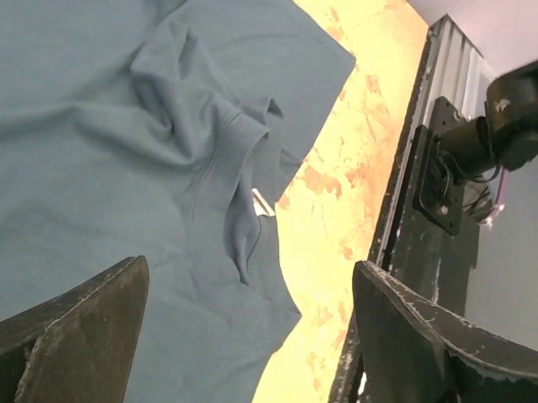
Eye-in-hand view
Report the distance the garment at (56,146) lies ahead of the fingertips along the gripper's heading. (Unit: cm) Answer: Approximately 13 centimeters
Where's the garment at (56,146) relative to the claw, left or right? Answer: Left
